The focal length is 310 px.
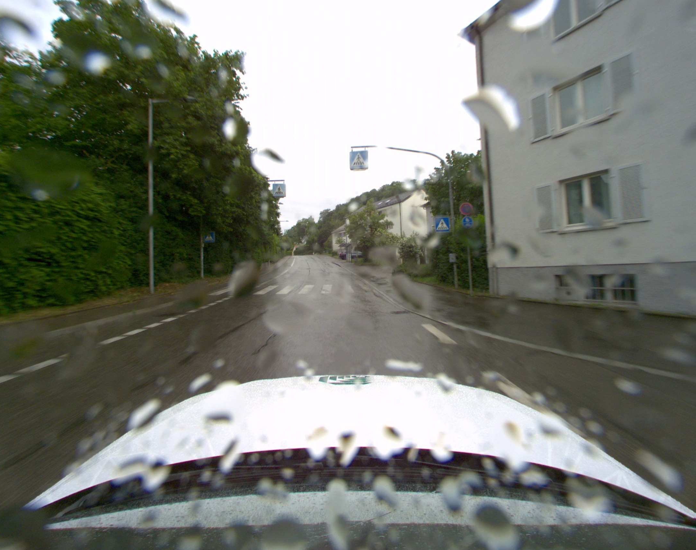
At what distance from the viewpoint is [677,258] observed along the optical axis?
284 inches

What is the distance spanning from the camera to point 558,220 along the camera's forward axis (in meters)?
9.07

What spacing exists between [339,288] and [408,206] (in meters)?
43.8

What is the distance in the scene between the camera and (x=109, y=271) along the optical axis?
32.9 feet

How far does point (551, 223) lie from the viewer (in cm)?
923

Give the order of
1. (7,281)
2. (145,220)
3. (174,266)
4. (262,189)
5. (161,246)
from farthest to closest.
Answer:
(262,189) > (174,266) > (161,246) > (145,220) > (7,281)

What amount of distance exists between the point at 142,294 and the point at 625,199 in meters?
15.5

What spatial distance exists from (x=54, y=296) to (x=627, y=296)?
1504cm

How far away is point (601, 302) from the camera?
846 centimetres

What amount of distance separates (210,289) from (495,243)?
12697 mm

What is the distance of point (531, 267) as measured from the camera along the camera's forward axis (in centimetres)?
983

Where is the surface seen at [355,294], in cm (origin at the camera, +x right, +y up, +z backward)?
(30, -75, -1284)

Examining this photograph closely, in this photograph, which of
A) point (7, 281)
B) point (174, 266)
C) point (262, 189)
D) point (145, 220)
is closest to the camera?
point (7, 281)

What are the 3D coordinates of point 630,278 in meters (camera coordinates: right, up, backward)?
(7.07, -0.06, -8.05)

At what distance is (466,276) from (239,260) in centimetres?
1776

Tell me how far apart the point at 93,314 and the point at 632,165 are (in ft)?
46.6

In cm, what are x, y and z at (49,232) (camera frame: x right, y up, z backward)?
(-806, 113, -819)

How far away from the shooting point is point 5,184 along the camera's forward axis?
7.76 m

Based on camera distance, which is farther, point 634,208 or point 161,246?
point 161,246

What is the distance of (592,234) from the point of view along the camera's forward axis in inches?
333

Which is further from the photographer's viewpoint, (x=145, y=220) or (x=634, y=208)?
(x=145, y=220)

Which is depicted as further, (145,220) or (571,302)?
(145,220)

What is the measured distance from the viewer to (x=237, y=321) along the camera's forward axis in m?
7.73
